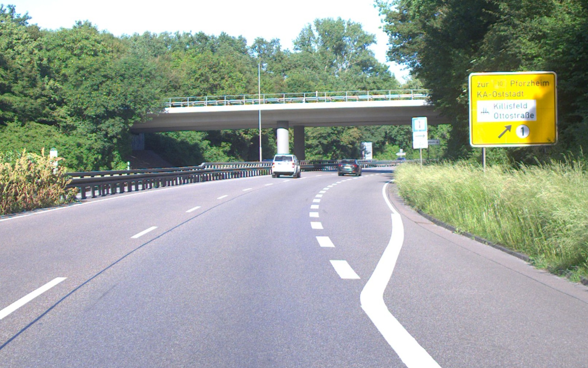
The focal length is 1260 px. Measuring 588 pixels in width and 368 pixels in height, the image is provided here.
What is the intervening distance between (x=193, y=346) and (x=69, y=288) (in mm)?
3753

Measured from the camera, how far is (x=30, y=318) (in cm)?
1086

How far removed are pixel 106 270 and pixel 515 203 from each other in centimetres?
1031

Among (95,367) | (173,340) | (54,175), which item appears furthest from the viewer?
(54,175)

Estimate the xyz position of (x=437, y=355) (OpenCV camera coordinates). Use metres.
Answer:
(1.08, 1.28, 9.51)

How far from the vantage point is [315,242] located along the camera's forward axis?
20912 mm

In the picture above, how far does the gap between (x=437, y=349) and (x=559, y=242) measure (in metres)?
9.69

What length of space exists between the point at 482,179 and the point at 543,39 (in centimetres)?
1291

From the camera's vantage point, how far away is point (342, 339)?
10.2 meters

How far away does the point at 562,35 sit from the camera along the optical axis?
126 ft

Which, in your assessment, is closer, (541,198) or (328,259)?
(328,259)

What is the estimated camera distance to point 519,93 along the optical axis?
3667 centimetres

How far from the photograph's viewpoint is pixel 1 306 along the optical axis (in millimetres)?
11540

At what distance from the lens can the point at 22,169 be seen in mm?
31289

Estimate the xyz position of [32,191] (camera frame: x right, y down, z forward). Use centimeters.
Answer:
(-719, 20, 3438)

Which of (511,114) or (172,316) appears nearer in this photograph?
(172,316)

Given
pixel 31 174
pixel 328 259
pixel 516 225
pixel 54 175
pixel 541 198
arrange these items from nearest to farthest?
pixel 328 259, pixel 541 198, pixel 516 225, pixel 31 174, pixel 54 175

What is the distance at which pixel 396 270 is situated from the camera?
1622 cm

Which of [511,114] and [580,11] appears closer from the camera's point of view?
[511,114]

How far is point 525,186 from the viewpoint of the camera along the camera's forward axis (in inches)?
864

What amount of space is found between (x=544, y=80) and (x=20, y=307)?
27.3 metres

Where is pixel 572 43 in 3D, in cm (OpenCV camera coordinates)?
(822, -413, 3730)

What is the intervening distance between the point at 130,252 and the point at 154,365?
910 centimetres
